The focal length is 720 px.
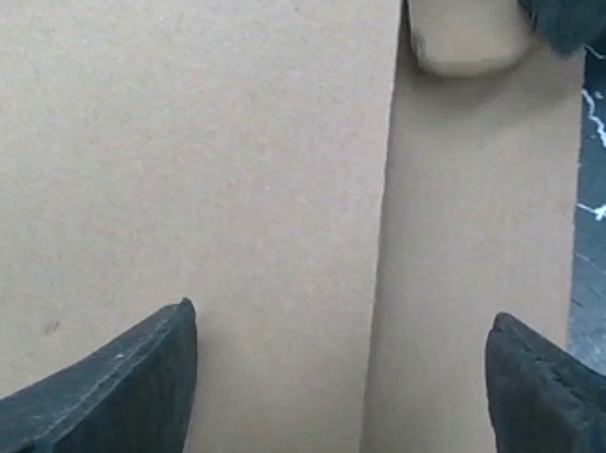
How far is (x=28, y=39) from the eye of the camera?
16.8 centimetres

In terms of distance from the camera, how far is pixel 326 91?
16.2 centimetres

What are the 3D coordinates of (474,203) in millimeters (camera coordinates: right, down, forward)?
(52, -7, 217)

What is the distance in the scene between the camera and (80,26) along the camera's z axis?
0.168 meters

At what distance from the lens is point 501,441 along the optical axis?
13.2 cm

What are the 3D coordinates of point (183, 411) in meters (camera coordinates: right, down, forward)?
(-0.023, 0.036, 0.142)

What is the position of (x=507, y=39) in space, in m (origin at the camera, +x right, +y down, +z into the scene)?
(0.061, -0.055, 0.211)

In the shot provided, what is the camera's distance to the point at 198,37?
0.165 meters

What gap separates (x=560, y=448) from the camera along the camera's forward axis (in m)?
0.094

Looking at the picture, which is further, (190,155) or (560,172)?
(560,172)

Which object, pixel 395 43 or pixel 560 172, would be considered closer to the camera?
pixel 395 43

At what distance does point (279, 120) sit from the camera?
162 millimetres

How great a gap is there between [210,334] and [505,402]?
0.210 ft

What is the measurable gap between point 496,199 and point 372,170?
0.238ft

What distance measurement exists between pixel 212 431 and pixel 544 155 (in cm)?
13.0

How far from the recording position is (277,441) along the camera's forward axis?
0.154m

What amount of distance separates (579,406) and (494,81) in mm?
148

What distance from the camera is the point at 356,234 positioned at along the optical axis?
0.157 metres

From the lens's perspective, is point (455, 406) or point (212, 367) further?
point (455, 406)

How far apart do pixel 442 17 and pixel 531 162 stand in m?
0.051

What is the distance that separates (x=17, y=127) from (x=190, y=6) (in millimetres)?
48
